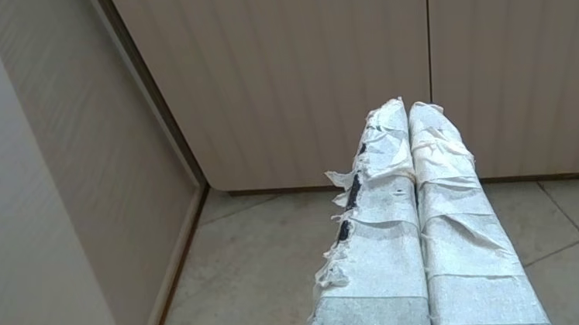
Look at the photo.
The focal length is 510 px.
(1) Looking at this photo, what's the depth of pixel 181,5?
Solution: The camera is 0.687 meters from pixel 181,5.
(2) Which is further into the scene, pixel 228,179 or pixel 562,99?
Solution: Pixel 228,179.
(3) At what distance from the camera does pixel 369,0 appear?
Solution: About 0.641 meters from the camera.
